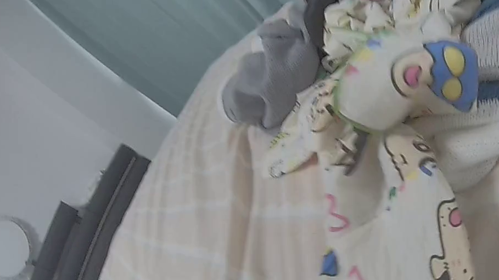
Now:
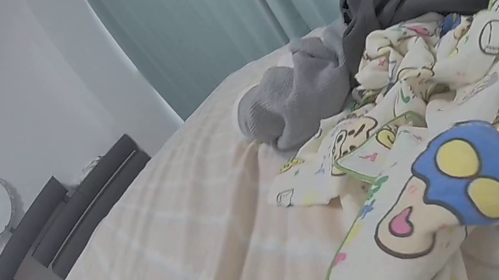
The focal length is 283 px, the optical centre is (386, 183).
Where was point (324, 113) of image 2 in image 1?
[299, 87]
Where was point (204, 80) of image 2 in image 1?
[189, 78]
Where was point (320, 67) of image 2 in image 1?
[288, 46]
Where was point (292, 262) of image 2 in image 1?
[287, 222]
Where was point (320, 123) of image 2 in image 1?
[296, 97]
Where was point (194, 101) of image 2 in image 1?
[183, 99]
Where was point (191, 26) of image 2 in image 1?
[165, 27]
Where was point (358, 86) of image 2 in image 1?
[326, 56]
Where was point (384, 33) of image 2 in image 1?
[339, 5]
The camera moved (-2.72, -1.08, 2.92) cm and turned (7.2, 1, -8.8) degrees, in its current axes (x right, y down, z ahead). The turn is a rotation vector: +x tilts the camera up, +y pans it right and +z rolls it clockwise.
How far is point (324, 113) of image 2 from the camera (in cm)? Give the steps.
Match in image 1: (299, 87)
Lens distortion: too large to triangulate
Depth ≈ 29.1 cm
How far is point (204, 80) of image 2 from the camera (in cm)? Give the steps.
Match in image 1: (189, 78)
Lens distortion: too large to triangulate
Depth ≈ 182.1 cm
